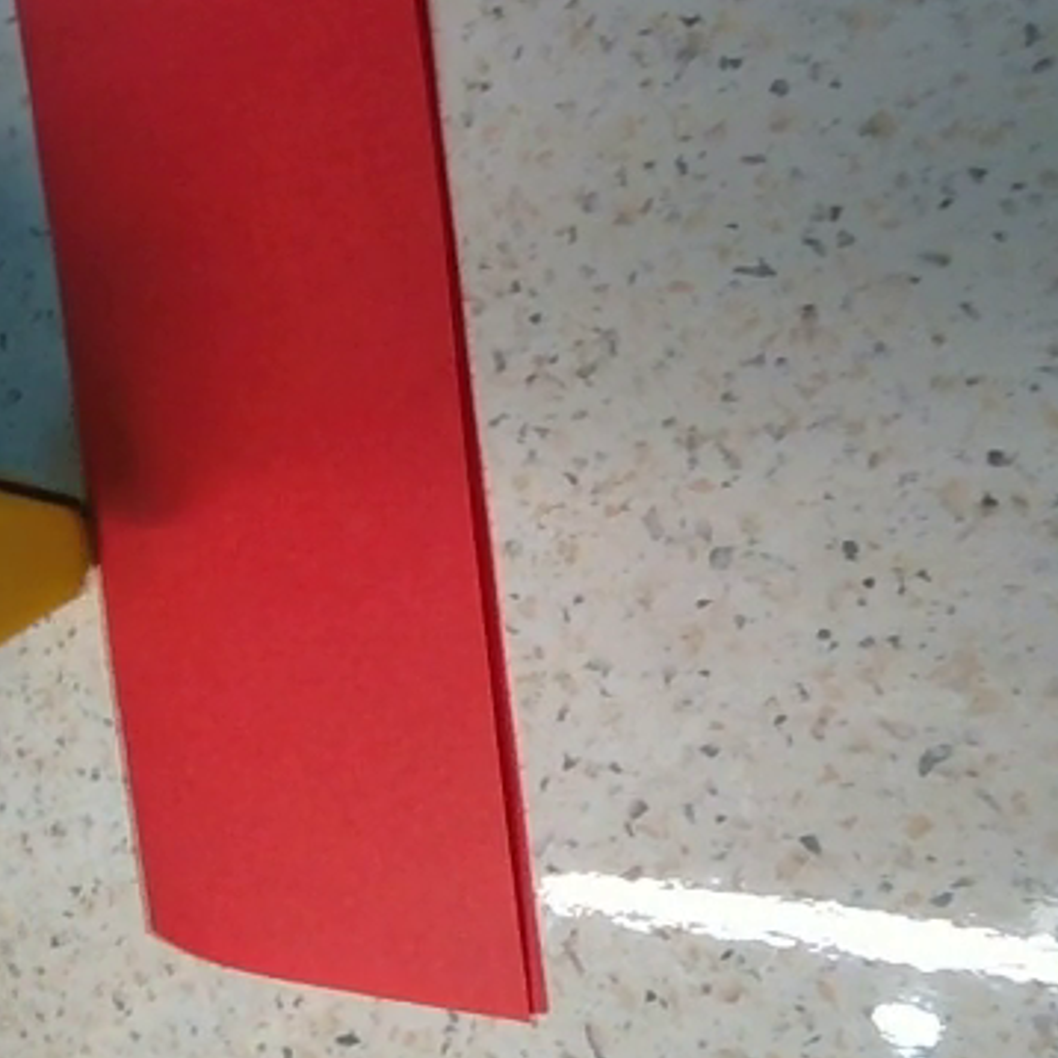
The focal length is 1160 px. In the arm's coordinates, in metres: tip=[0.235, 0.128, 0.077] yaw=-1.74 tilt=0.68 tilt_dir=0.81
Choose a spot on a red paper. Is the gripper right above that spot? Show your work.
Red paper: pixel (226, 45)
Spot straight below the gripper: (828, 711)
Error right in the picture ≈ -0.107 m
Error up in the picture ≈ 0.101 m
Picture right, in the arm's axes = (cos(yaw), sin(yaw)) = (cos(-1.74), sin(-1.74)) = (-0.168, -0.986)
Picture up, in the arm's axes = (-sin(yaw), cos(yaw)) = (0.986, -0.168)
Move = error right × picture right + error up × picture up = -0.107 × (-0.168, -0.986) + 0.101 × (0.986, -0.168) = (0.118, 0.089) m
New position = tip + move = (0.235, 0.128) + (0.118, 0.089) = (0.353, 0.217) m
Distance to move = √(0.118² + 0.089²) = 0.148 m
Lined up (within 0.02 m)? 0.148 ≥ 0.02, so no
